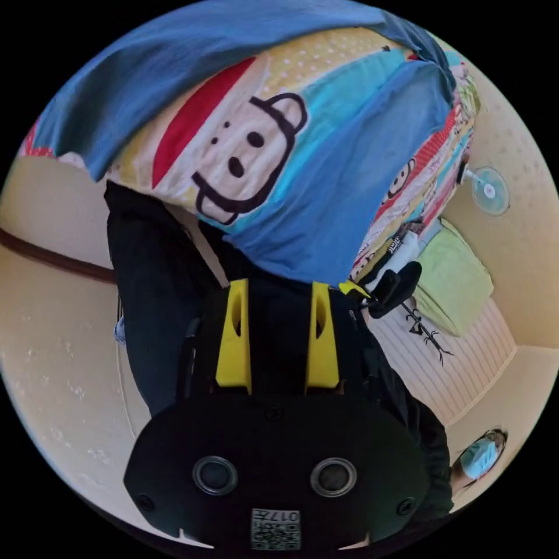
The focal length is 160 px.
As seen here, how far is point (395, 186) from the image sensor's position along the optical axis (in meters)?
0.336

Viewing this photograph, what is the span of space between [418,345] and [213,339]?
2.469m

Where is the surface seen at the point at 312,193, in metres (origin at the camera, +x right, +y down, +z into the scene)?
(0.043, -0.131, 0.211)

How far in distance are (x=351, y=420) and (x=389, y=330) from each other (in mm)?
2421

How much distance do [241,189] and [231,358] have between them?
0.170 meters

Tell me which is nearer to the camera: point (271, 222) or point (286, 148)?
point (286, 148)

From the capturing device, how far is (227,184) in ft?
0.490

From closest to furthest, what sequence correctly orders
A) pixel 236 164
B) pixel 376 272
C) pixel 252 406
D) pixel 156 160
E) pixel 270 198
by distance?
pixel 252 406 < pixel 156 160 < pixel 236 164 < pixel 270 198 < pixel 376 272

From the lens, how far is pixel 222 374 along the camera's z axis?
6.3cm

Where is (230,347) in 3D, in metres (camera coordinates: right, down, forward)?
(-0.025, 0.030, 0.074)

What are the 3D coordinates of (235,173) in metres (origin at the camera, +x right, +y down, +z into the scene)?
(-0.049, -0.117, 0.144)

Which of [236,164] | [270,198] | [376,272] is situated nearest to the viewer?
[236,164]

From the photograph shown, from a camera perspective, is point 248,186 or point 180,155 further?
point 248,186

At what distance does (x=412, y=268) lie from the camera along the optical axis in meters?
0.550

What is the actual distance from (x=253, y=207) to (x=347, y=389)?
0.658ft

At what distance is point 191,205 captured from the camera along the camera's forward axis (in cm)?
15.3

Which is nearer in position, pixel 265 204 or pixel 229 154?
pixel 229 154

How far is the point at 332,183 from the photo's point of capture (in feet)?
0.668

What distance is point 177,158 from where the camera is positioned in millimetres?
104

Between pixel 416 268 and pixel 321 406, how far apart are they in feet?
2.427

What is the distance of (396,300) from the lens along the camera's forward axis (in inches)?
23.43

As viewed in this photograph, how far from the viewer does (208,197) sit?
15.2cm

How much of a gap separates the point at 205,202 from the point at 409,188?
58.6 centimetres
